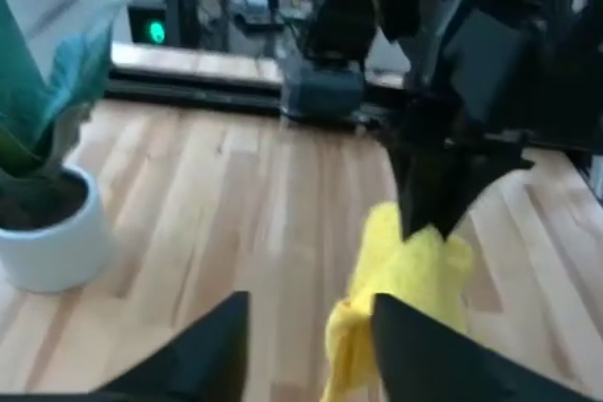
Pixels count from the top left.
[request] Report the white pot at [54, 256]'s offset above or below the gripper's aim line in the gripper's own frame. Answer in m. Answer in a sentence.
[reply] Shift 0.079 metres down.
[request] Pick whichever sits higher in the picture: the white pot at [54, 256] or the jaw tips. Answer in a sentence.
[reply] The white pot at [54, 256] is higher in the picture.
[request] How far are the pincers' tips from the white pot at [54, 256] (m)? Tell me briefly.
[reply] 0.318 metres.
